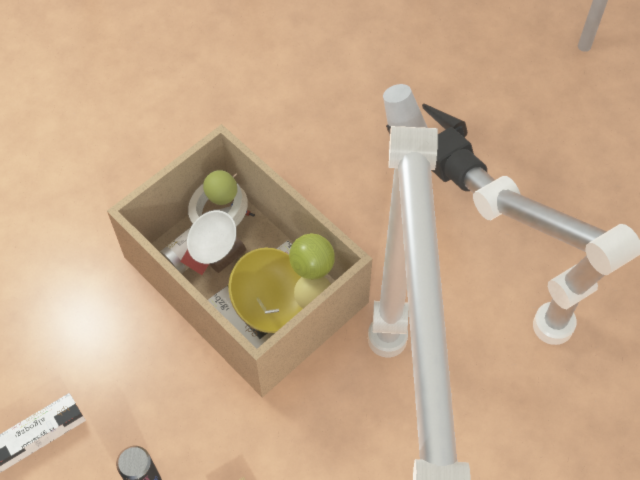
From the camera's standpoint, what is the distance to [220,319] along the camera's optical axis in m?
1.603

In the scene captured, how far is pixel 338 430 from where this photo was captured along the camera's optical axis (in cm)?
168.9

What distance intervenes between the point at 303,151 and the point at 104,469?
0.712 m

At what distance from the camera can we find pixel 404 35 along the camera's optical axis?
6.907 ft

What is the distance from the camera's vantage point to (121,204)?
170.9 centimetres

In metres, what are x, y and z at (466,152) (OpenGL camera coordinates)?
(0.254, 0.152, -1.734)

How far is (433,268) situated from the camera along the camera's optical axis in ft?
3.830

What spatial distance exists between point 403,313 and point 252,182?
1.257 ft

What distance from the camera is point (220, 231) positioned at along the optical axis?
1735 mm

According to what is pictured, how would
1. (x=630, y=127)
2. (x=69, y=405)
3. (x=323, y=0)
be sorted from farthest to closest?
(x=323, y=0)
(x=630, y=127)
(x=69, y=405)

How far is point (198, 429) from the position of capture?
5.547ft

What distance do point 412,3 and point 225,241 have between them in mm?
757

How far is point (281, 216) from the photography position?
1.821 meters

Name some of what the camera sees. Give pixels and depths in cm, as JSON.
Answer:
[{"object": "cup", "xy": [402, 107], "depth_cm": 185.2}]

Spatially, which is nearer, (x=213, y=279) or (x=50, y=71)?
(x=213, y=279)

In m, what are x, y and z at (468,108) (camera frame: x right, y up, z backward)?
(0.299, 0.265, -2.013)

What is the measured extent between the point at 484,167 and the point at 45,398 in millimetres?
855

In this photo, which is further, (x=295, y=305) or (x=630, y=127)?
(x=630, y=127)
